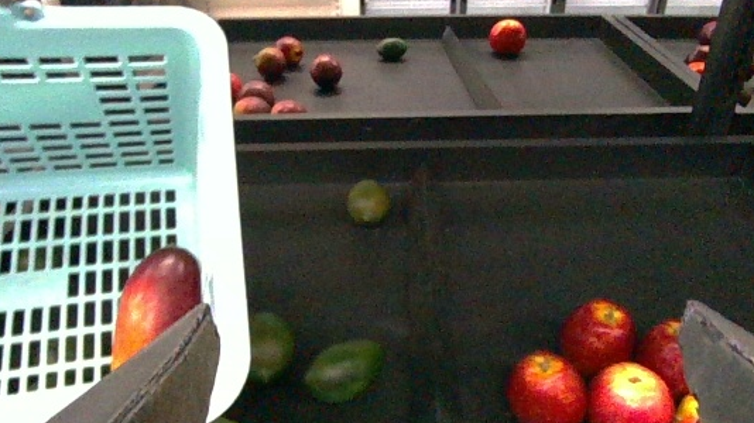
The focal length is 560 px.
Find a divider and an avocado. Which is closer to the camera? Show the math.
Divider: pixel (425, 341), depth ≈ 64.3 cm
Avocado: pixel (345, 371), depth ≈ 57.2 cm
Depths: 57.2 < 64.3
Answer: avocado
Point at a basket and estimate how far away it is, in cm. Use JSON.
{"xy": [81, 188], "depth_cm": 51.2}
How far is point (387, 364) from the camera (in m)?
0.635
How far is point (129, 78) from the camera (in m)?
0.428
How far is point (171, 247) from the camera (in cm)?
46.3
